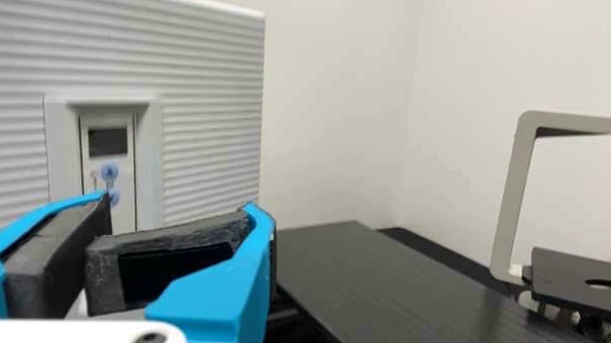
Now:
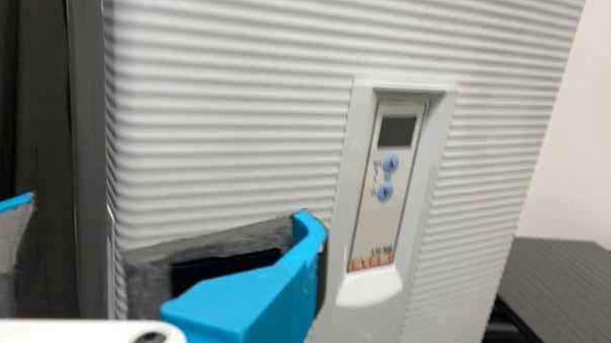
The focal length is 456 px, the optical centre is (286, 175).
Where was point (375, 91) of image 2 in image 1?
[70, 105]
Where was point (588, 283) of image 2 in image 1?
[344, 254]
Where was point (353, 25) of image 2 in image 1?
[30, 48]
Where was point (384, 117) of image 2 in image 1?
[90, 129]
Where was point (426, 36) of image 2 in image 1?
[114, 55]
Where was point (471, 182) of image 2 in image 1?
[200, 180]
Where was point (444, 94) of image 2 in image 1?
[149, 105]
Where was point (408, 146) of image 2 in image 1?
[125, 153]
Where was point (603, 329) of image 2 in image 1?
[350, 287]
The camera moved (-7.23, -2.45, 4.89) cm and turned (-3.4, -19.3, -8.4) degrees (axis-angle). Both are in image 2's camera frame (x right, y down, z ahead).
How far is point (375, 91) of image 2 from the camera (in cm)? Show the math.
Same point in image 1: (70, 105)
Lens distortion: small
Corrected for the turn = (70, 105) rotated by (3.4, 19.3, 8.4) degrees = (249, 67)
Shift in x = 249 − 375 = -126 px
Pixels from centre = 249 − 286 = -37 px
Depth = (focal length × move right − pixels from centre × move ahead) ÷ shift = (456 × (-7.23) − (-37) × 4.89) ÷ (-126) = (-3296.88 − (-180.93)) ÷ (-126) = -3115.95 ÷ (-126) = 24.7 cm
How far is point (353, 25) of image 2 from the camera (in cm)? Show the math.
Same point in image 1: (30, 48)
Lens distortion: small
Corrected for the turn = (30, 48) rotated by (3.4, 19.3, 8.4) degrees = (223, 12)
Shift in x = 223 − 353 = -130 px
Pixels from centre = 223 − 286 = -63 px
Depth = (focal length × move right − pixels from centre × move ahead) ÷ shift = (456 × (-7.23) − (-63) × 4.89) ÷ (-130) = (-3296.88 − (-308.07)) ÷ (-130) = -2988.81 ÷ (-130) = 23.0 cm
